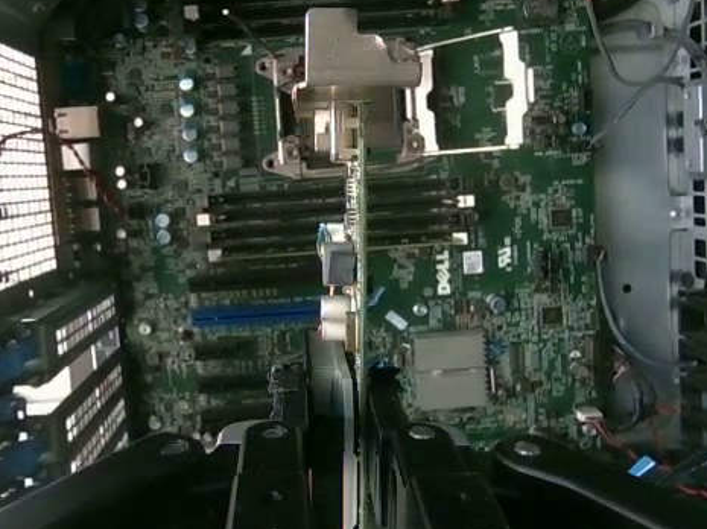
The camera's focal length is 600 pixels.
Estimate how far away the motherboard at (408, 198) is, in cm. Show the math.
Physical size ≈ 27.6 cm
Opposite edges: (125, 211), (592, 191)
Size in the image = √((592 - 125)² + (211 - 191)²) = 467 px
Distance from the camera = focal length × physical size / size in the image = 600 × 27.6 / 467 = 35.5 cm
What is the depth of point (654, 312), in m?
0.373
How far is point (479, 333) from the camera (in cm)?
35.2
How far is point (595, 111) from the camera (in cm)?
35.5
